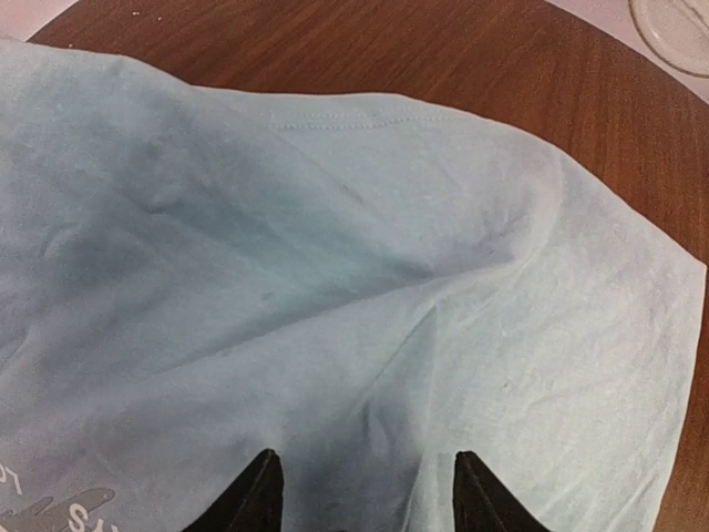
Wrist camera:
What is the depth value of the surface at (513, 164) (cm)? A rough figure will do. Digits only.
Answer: 15
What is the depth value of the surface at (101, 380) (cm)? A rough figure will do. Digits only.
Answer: 11
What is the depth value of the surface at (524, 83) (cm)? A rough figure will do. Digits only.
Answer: 19
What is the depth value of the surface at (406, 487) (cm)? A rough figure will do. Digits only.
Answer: 10
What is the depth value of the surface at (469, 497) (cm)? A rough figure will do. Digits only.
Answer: 7
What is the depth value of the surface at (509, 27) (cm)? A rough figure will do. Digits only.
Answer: 22
